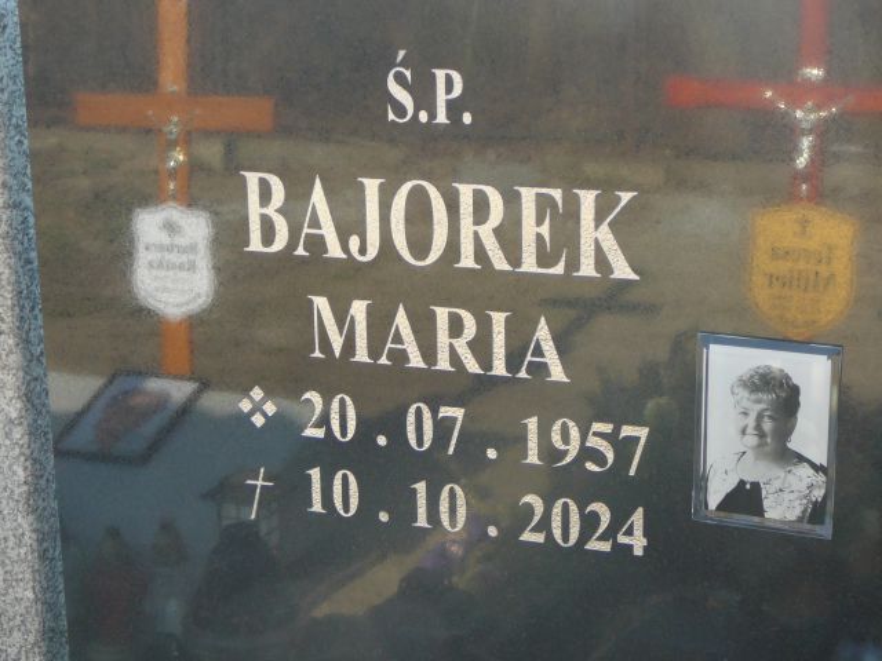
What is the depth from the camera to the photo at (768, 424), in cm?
145.9
